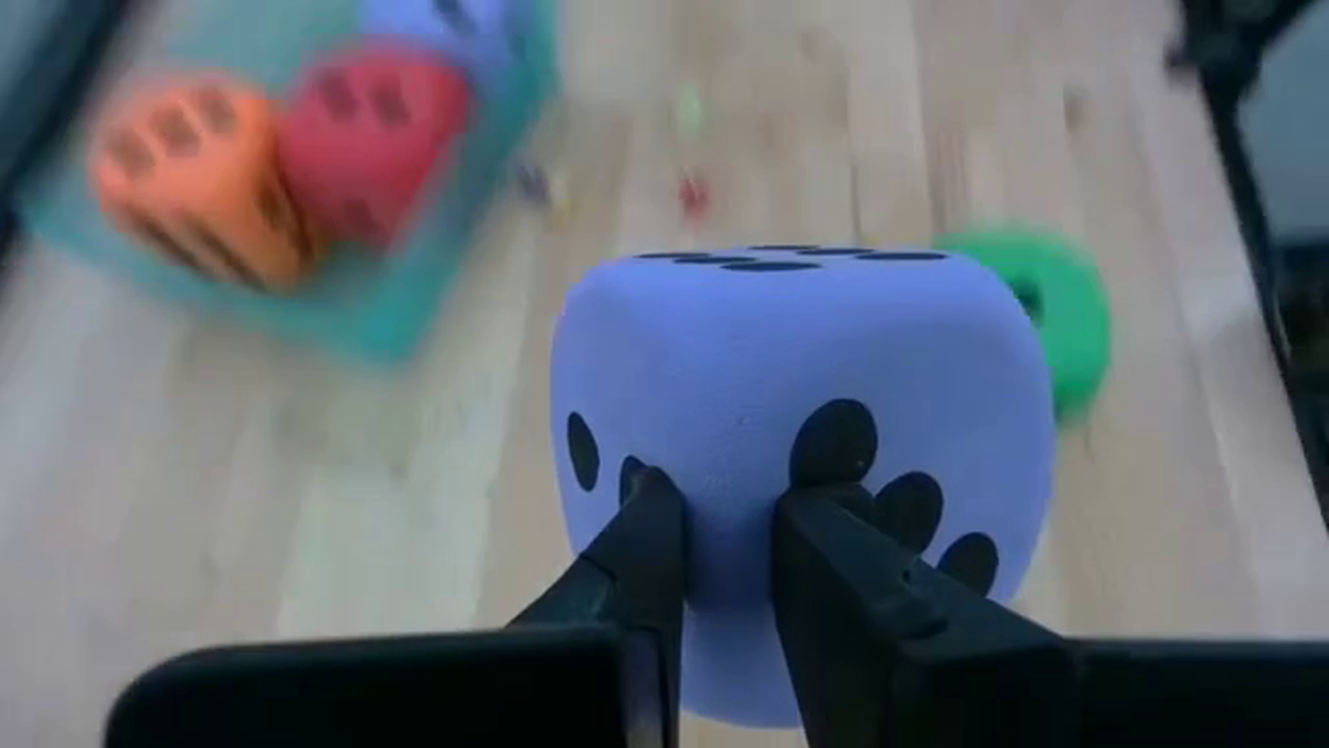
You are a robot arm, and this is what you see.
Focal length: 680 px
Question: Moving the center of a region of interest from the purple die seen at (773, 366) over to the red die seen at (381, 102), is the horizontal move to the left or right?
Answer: Left

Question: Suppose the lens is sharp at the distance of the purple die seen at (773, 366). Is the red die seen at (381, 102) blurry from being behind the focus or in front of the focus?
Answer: Behind the focus

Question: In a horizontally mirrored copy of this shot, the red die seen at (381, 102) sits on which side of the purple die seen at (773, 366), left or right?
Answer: Right

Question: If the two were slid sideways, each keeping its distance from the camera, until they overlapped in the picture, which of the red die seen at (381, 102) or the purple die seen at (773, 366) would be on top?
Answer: The purple die

